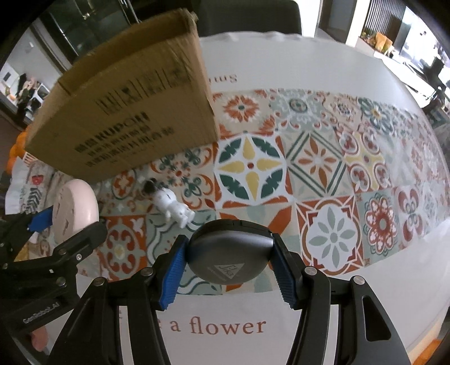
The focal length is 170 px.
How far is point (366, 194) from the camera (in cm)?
18.4
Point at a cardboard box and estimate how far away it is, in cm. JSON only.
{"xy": [133, 103], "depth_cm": 12.1}
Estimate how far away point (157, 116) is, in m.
0.147
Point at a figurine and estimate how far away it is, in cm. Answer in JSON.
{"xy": [164, 198], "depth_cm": 18.3}
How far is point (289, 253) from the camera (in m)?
0.087
